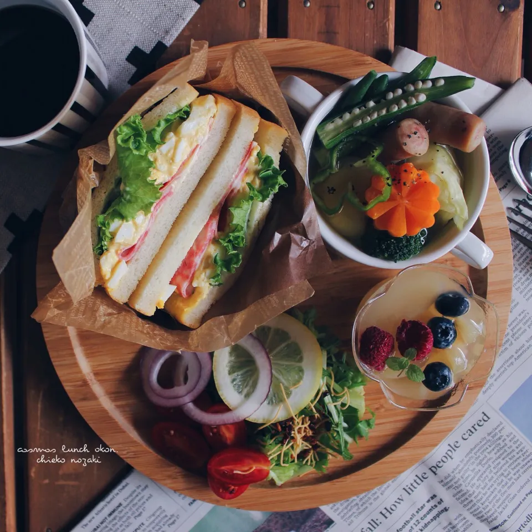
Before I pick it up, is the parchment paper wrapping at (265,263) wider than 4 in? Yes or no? Yes.
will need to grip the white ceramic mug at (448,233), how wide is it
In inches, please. Approx. 4.1 in.
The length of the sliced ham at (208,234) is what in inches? Approx. 3.8 in.
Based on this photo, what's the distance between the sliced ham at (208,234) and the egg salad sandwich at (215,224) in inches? Approx. 0.3 in.
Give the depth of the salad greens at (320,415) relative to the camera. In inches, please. Approx. 18.3 in.
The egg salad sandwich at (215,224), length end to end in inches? Approx. 4.8 in.
